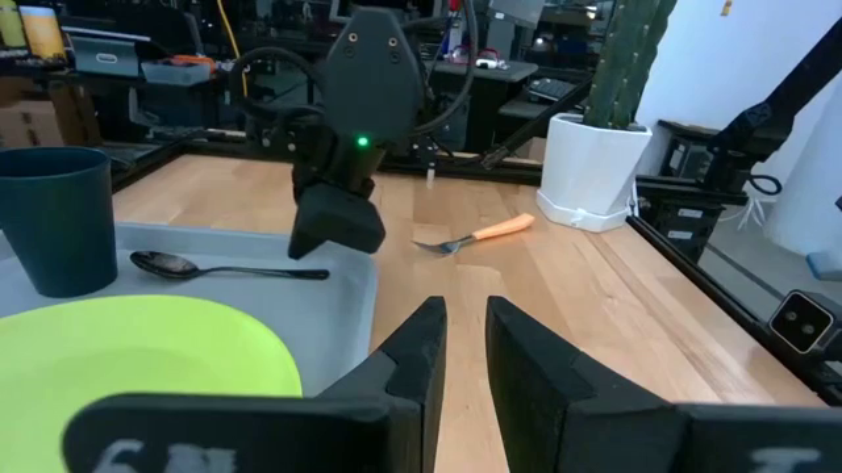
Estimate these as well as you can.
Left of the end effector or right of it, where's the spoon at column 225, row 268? left
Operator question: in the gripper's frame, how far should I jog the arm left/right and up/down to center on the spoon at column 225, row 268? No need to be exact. left 21 cm, down 11 cm
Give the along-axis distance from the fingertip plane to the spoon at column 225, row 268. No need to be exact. 28 cm
